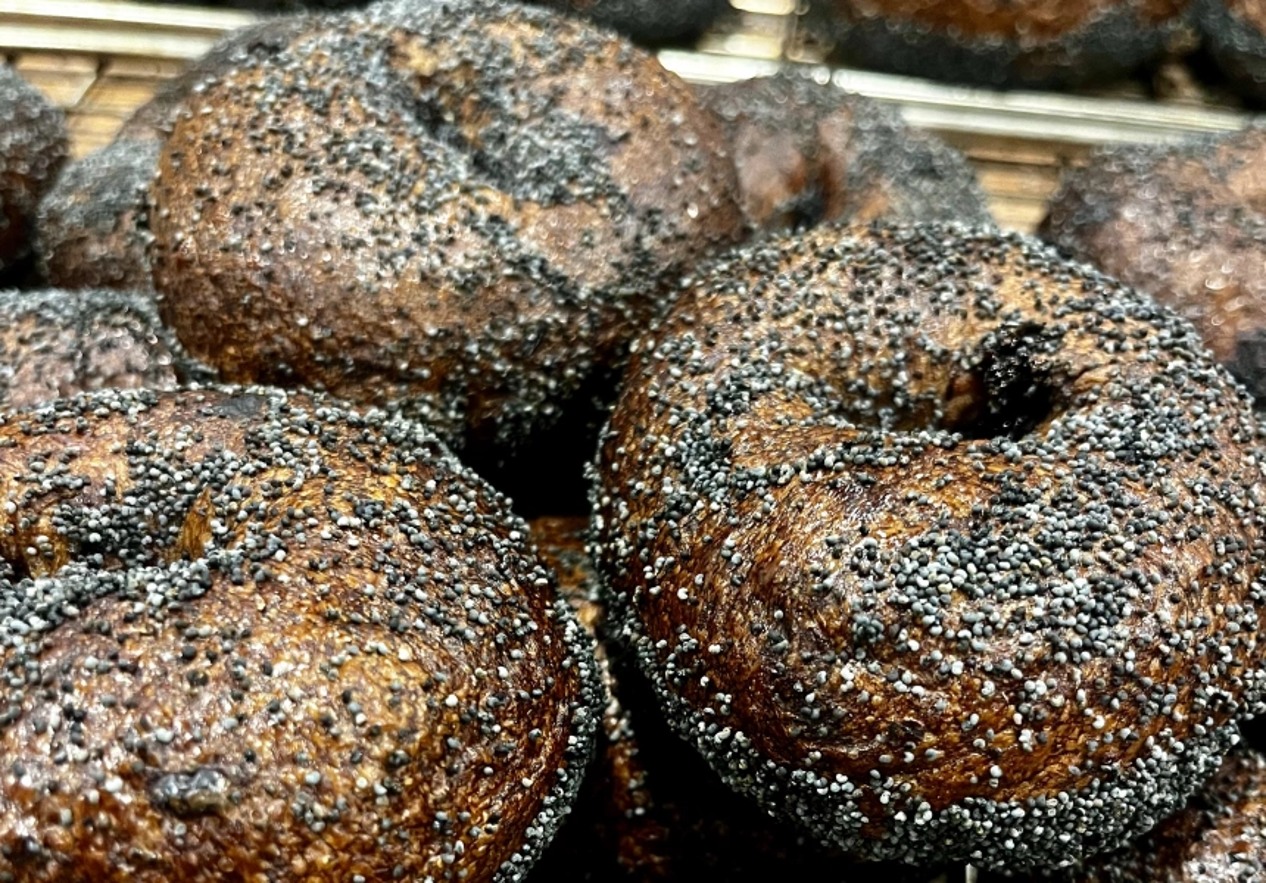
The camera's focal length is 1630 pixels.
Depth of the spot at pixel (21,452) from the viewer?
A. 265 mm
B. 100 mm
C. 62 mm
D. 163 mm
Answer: A. 265 mm
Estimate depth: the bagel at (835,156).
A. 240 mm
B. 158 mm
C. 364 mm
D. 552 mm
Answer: C. 364 mm
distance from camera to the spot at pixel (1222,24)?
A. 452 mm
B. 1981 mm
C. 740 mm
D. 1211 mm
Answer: A. 452 mm
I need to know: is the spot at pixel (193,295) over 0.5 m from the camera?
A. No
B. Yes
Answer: A. No
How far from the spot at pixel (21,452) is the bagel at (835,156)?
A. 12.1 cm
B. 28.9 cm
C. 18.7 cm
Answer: C. 18.7 cm
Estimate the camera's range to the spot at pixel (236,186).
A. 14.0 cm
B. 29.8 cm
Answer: B. 29.8 cm
